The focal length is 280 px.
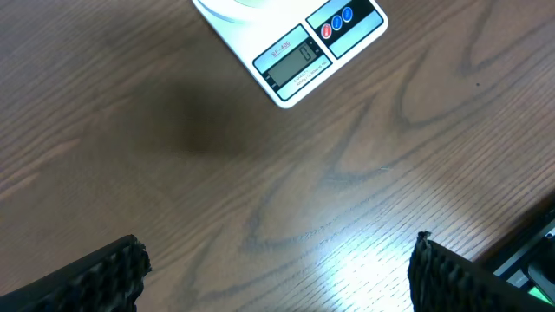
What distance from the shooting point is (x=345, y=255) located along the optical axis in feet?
0.966

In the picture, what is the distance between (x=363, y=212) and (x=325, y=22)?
0.206 metres

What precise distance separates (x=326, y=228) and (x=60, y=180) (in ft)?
0.988

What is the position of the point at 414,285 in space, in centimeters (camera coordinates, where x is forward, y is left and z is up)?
(9.8, -4.7, -4.5)

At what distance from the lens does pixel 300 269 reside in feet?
0.968

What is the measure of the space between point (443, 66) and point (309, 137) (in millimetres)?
168

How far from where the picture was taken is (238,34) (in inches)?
11.69

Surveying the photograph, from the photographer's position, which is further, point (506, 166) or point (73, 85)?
point (73, 85)

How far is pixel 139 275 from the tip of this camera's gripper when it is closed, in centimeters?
4.8

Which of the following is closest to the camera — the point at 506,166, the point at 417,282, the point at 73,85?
the point at 417,282

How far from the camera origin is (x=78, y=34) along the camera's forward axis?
12.96 inches

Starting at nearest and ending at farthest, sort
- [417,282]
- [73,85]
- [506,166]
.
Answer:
[417,282] < [506,166] < [73,85]

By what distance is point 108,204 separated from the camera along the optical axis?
309 millimetres

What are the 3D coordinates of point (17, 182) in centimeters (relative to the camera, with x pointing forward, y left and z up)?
(31.6, 29.7, -3.0)

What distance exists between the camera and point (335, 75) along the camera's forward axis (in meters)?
0.312

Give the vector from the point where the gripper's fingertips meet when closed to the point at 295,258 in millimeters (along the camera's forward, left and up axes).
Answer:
(201, -17, -74)

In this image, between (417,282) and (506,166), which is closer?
(417,282)

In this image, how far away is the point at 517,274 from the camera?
267 millimetres

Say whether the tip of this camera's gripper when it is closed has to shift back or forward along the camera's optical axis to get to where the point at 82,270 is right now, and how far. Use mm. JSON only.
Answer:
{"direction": "back", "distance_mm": 26}

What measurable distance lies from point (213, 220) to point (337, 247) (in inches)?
5.31

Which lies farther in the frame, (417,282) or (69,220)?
(69,220)

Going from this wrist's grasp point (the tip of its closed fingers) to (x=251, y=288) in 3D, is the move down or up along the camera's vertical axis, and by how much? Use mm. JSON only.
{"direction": "down", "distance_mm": 105}

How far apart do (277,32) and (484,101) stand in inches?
9.25

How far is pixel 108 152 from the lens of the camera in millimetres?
315

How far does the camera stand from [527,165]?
0.295 metres

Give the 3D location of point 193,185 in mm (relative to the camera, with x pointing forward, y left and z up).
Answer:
(307, 94, -32)

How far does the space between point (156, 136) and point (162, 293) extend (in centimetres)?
17.0
